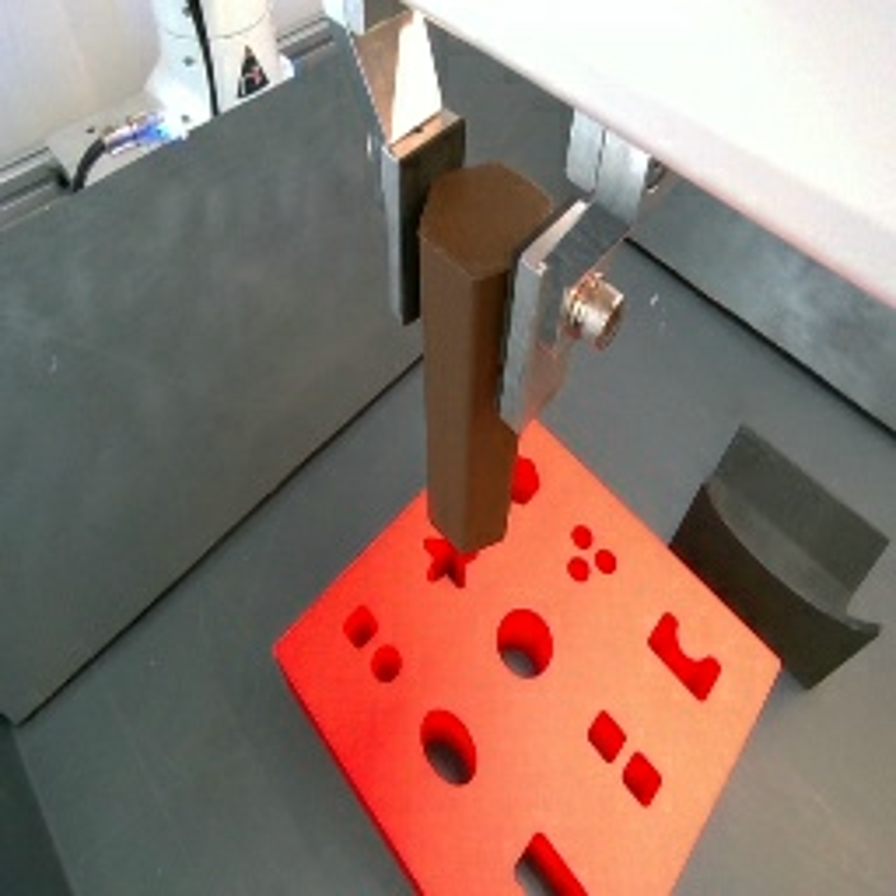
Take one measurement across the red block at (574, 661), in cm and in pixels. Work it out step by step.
True span ~ 22.8 cm
Endpoints: (391, 845), (676, 561)
Span in the image = sqrt((676 - 391)**2 + (845 - 561)**2) = 402 px
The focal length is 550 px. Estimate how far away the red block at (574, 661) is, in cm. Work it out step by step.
Depth = focal length * true span / span in the image = 550 * 22.8 / 402 = 31.2 cm
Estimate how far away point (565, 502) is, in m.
0.394
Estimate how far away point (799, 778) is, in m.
0.356
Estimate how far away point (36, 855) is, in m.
0.309
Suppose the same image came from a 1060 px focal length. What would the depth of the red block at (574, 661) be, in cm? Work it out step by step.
Depth = focal length * true span / span in the image = 1060 * 22.8 / 402 = 60.1 cm
